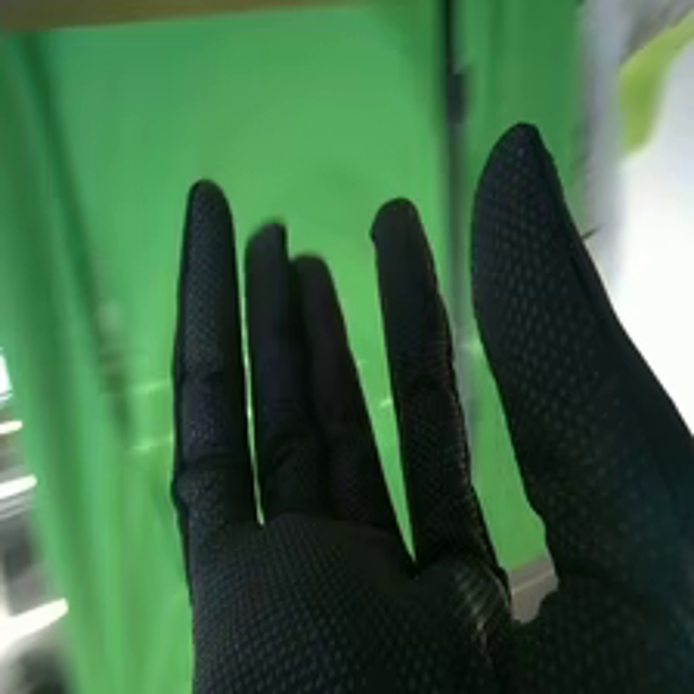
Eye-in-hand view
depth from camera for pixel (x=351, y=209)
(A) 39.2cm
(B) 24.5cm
(A) 39.2cm
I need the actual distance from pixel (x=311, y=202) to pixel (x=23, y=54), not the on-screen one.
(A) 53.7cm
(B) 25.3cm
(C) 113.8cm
(B) 25.3cm
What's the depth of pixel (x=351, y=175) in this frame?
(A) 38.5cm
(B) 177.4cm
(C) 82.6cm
(A) 38.5cm
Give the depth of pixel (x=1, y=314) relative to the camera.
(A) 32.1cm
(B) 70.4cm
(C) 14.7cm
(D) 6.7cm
(A) 32.1cm
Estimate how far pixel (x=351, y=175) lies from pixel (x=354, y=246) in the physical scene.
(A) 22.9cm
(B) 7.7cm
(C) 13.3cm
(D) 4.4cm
(D) 4.4cm
